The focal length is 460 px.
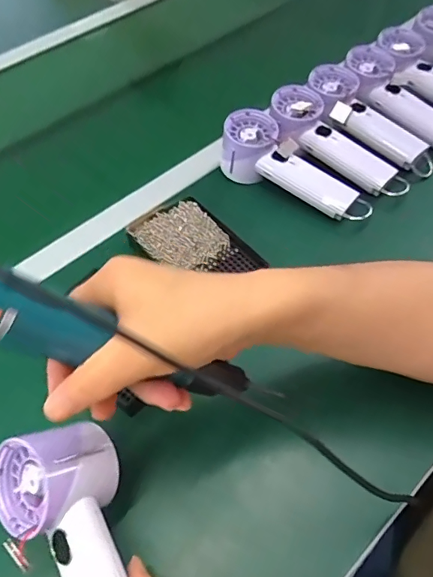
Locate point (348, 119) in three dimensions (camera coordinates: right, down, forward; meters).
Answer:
(0.165, -0.211, 0.581)

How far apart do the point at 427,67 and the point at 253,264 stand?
40.8cm

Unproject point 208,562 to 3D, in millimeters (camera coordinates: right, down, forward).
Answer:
(-6, 208, 337)

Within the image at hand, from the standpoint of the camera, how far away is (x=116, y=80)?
126.7 cm

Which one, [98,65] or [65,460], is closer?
[65,460]

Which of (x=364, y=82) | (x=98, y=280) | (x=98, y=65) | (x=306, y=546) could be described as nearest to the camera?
(x=98, y=280)

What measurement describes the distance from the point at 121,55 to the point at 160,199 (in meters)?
0.79

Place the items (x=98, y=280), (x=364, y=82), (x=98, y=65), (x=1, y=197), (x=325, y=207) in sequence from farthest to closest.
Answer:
(x=98, y=65), (x=1, y=197), (x=364, y=82), (x=325, y=207), (x=98, y=280)

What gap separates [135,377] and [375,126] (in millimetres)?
477

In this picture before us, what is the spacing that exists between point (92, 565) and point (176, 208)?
35.8 cm

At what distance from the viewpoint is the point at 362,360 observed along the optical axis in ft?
1.10

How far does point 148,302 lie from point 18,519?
0.581 ft

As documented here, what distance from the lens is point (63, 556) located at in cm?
28.0

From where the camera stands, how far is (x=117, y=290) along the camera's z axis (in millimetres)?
262

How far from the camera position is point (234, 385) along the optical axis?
32.3 cm

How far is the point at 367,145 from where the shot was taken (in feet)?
1.88

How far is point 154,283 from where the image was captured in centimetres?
26.1

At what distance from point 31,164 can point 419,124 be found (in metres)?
0.75

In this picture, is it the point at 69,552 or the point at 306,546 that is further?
the point at 306,546

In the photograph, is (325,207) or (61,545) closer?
(61,545)

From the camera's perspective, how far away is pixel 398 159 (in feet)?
1.86

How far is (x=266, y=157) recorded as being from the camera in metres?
0.54

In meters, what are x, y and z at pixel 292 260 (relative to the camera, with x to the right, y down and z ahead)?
(0.095, -0.034, 0.575)
